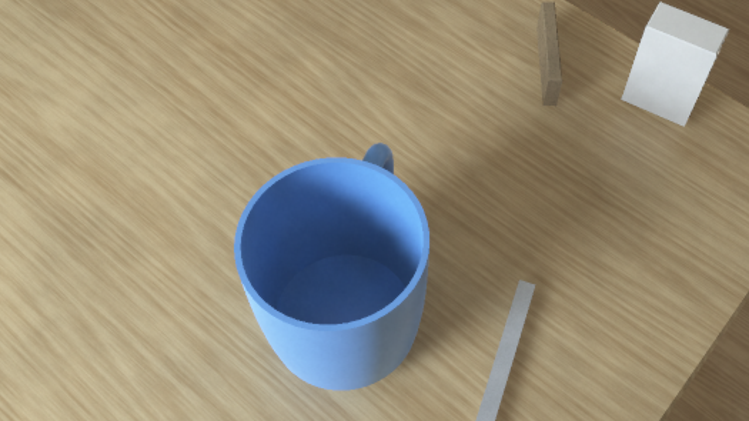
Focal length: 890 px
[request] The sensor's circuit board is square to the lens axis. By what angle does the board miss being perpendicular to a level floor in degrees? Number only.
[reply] 60
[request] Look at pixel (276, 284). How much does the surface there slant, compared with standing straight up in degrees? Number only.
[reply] 6
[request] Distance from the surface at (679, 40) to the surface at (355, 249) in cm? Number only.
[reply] 19.8
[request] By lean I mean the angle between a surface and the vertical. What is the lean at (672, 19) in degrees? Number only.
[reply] 90
